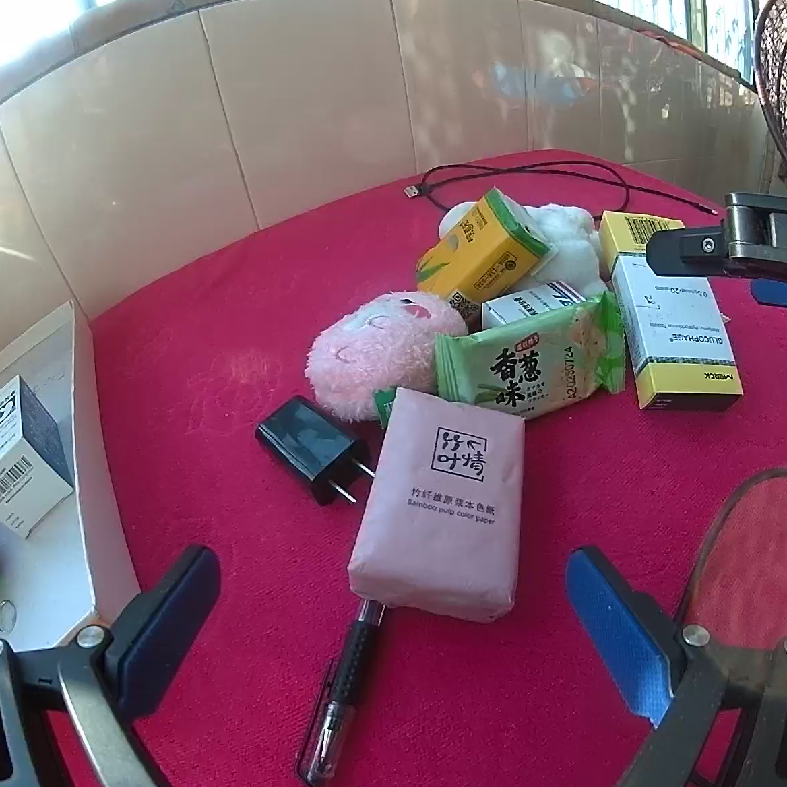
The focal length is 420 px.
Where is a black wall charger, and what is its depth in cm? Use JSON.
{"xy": [312, 449], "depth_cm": 16.2}
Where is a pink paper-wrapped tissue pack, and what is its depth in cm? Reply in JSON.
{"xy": [442, 500], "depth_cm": 12.4}
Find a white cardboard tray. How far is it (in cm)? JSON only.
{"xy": [83, 441], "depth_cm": 16.8}
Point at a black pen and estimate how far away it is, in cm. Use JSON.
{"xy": [340, 696], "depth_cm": 11.1}
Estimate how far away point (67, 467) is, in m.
0.19
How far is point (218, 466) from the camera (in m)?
0.19
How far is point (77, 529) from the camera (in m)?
0.17
